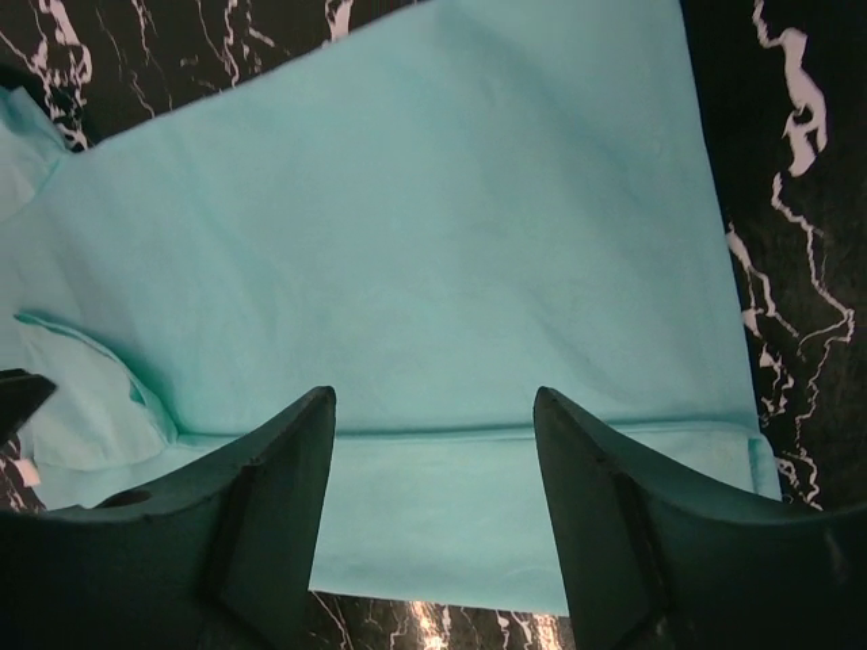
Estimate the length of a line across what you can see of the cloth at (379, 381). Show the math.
Real span ≈ 32.9 cm
Edge pixels: (311, 56), (426, 599)
Apparent span = √((426 − 311)² + (599 − 56)²) = 555 px
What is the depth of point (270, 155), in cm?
29.3
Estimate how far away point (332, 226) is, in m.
0.292
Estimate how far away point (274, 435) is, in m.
0.106
